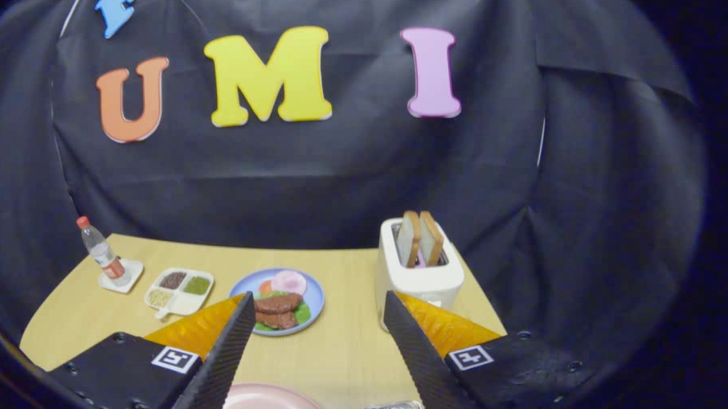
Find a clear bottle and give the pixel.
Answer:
(100, 251)

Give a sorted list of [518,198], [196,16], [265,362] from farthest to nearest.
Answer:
[518,198], [196,16], [265,362]

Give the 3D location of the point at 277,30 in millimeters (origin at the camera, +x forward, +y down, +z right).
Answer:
(510, -531, -212)

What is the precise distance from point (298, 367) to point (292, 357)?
29mm

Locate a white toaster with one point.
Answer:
(420, 275)

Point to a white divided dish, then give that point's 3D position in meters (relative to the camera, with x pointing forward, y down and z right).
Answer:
[179,292], at (0.442, 0.241, -0.402)

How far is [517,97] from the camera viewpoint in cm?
66.5

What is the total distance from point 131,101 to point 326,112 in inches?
25.10

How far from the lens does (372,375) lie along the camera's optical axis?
1.132 feet

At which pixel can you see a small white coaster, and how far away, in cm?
(120,276), 39.2 cm

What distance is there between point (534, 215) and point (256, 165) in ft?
3.080

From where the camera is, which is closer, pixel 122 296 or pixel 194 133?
pixel 122 296

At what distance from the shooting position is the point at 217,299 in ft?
1.541

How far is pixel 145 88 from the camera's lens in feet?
1.594

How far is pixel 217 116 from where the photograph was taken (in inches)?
22.98

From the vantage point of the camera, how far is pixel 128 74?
441mm

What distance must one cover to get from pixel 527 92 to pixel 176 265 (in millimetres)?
1223

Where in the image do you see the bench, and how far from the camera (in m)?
[343,349], 0.402 m

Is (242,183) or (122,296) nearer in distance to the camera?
(122,296)

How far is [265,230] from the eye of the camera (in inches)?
29.62

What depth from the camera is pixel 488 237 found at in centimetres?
91.1

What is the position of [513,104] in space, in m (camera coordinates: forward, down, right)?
(0.677, -0.354, 0.506)
